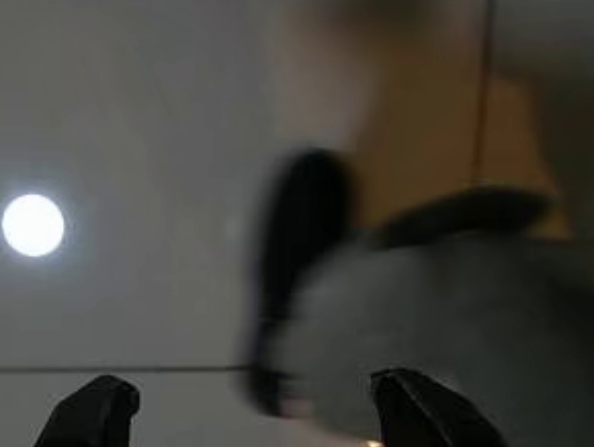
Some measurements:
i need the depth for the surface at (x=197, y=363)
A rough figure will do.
About 63 cm.
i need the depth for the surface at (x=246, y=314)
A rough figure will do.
About 62 cm.
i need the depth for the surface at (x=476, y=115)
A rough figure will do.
About 64 cm.
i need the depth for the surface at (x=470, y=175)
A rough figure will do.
About 64 cm.
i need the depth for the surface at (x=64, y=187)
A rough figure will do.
About 60 cm.
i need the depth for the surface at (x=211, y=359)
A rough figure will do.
About 63 cm.
